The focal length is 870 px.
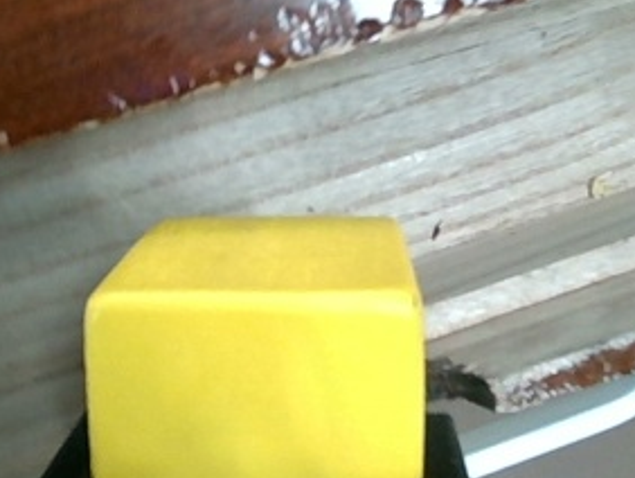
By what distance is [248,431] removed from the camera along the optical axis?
13.7cm

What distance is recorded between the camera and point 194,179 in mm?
238

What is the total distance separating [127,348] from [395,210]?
0.420 feet

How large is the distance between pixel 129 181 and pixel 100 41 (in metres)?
0.09

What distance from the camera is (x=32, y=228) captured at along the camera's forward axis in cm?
23.5

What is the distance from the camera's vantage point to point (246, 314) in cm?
13.4

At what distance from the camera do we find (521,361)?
8.00 inches

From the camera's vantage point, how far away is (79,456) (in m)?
0.14

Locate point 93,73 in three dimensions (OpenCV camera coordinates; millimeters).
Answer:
(-39, -29, 149)

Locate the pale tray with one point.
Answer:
(282, 201)

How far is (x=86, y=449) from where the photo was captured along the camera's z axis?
0.15 meters

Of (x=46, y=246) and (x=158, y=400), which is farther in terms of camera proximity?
(x=46, y=246)

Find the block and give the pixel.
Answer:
[253, 406]

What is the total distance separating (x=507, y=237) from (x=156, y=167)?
10.0 cm

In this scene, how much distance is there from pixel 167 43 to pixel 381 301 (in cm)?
5.8

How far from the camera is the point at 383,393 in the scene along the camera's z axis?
0.14 m

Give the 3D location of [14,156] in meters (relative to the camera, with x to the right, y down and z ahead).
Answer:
(-0.080, -0.022, 0.229)

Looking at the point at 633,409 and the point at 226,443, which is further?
the point at 633,409
